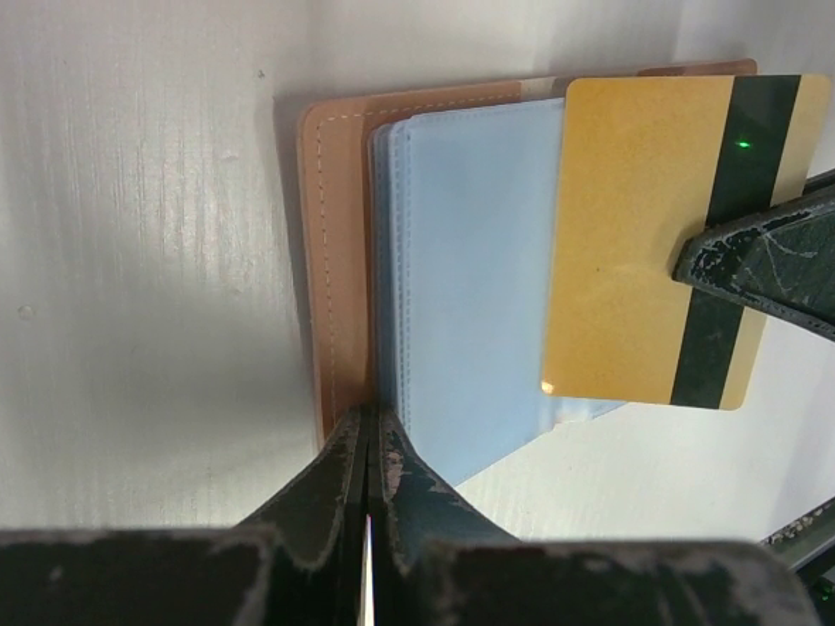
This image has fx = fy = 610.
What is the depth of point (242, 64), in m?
0.109
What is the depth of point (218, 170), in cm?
11.3
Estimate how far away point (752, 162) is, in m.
0.137
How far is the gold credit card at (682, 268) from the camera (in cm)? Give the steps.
Real size: about 8.1 cm
Opposite edges: (671, 403), (699, 77)
Size in pixels = sqrt((699 - 671)^2 + (403 - 77)^2) = 327 px
Depth = focal length * real size / size in pixels = 610 * 8.1 / 327 = 15.1 cm
